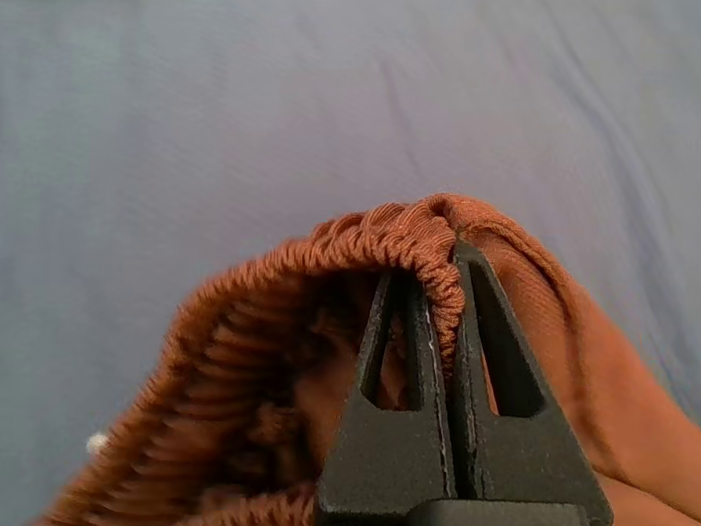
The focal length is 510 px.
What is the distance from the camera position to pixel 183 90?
0.381 m

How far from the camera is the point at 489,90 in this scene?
0.426 metres

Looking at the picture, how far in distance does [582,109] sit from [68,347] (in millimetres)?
423

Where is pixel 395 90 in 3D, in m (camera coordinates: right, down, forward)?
(0.037, -0.140, 0.413)

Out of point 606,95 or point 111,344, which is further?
point 606,95

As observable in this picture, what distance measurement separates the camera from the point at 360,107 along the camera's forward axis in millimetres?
400

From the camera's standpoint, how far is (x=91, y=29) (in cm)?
39.4

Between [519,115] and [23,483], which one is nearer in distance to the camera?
[23,483]

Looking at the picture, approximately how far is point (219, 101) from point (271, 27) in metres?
0.091

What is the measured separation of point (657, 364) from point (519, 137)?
0.202 meters

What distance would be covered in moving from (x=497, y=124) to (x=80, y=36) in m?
0.324

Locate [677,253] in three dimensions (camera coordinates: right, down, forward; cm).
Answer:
(25.4, -0.8, 37.1)

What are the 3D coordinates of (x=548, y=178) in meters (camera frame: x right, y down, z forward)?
(0.156, -0.067, 0.390)

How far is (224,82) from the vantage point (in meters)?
0.390

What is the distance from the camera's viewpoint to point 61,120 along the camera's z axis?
354 millimetres

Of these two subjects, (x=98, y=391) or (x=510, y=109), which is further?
(x=510, y=109)

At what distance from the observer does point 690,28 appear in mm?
515

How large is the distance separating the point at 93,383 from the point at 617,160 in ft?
1.344

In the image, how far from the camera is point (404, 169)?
1.240ft

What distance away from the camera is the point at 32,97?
14.16 inches

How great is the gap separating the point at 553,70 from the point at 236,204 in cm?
31.1
